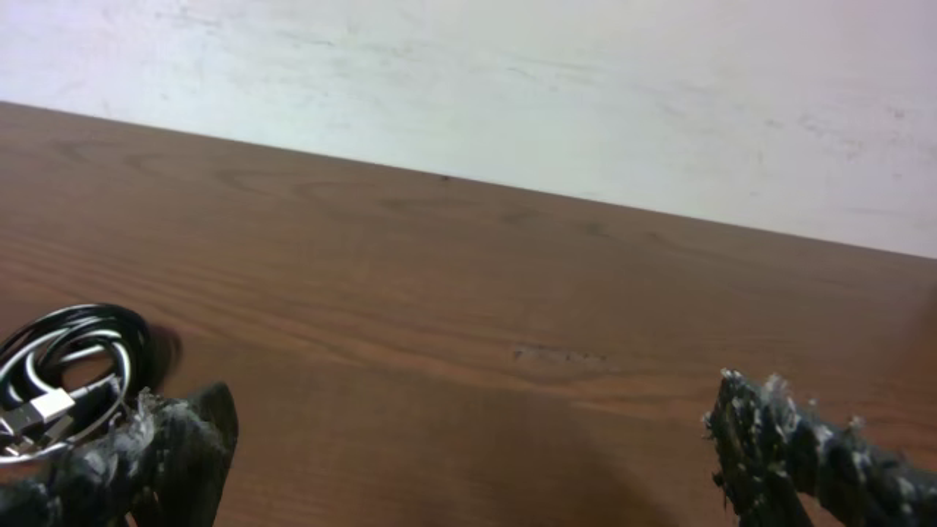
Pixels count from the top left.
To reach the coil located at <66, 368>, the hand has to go left.
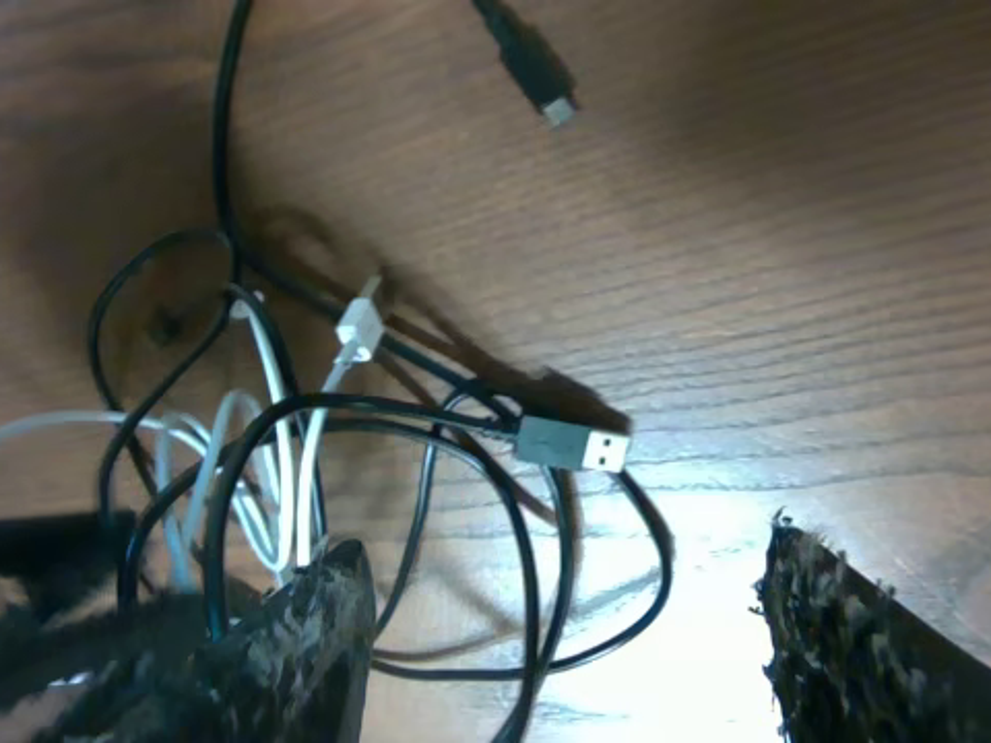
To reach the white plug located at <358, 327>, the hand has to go left.
